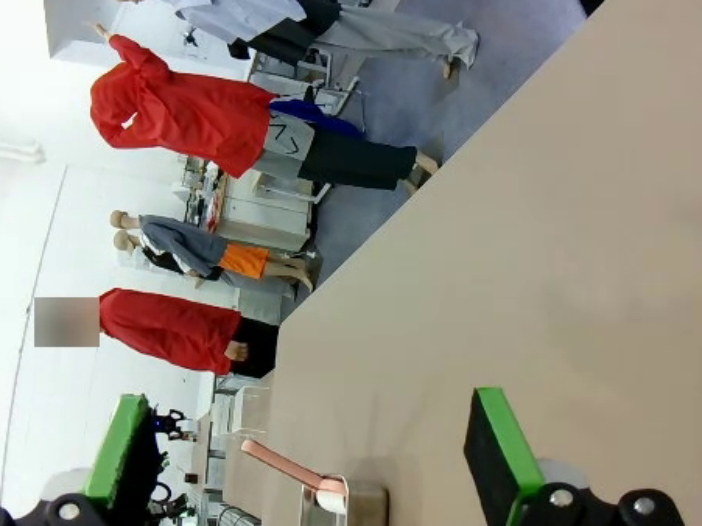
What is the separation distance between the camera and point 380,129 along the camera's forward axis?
134.77 inches

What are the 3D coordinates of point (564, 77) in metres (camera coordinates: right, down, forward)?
(0.189, -0.163, 0.456)

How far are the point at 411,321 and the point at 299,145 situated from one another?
1933 millimetres

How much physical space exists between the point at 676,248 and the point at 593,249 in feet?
0.26

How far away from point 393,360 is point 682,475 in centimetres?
44.1

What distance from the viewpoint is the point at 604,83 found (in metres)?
0.40

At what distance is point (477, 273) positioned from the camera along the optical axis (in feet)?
1.79

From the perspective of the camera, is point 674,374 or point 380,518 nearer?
point 674,374

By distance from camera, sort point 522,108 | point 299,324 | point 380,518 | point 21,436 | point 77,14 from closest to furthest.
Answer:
point 522,108 → point 380,518 → point 299,324 → point 77,14 → point 21,436

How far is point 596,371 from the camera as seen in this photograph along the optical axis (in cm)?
36.4

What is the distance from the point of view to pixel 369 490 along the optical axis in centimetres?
61.7

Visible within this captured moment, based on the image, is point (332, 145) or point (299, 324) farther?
point (332, 145)

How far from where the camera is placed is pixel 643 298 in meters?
0.34

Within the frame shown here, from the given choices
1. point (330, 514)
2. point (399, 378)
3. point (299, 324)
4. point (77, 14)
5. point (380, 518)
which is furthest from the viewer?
point (77, 14)

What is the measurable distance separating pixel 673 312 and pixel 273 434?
1009mm

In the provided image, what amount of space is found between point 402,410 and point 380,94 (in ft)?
10.39

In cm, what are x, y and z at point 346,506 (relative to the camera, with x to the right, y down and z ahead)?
(-0.3, 27.0, 58.6)

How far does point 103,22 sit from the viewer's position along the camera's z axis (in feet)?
12.68

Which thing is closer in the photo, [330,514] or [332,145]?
[330,514]

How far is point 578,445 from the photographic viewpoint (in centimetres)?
36.4

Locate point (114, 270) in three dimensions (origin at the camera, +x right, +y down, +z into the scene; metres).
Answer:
(-2.182, 0.067, 4.900)

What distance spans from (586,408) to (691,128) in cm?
20.4

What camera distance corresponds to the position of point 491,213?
540 millimetres
